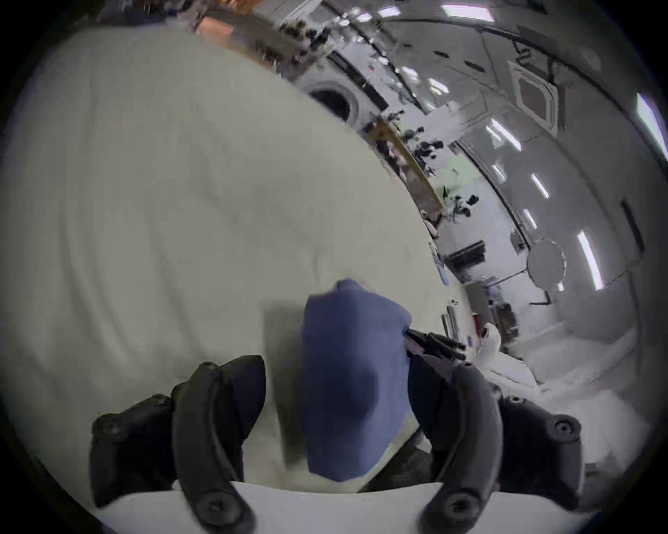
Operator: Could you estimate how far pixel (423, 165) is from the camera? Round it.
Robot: Approx. 212 cm
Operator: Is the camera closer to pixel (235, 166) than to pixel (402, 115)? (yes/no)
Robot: Yes
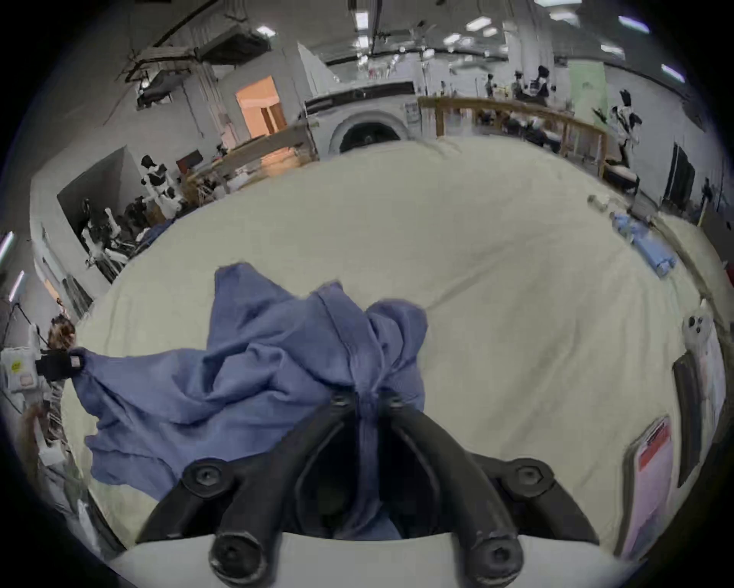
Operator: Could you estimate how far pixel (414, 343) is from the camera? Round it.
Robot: Approx. 18 cm
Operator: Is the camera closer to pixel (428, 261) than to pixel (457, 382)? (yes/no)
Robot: No
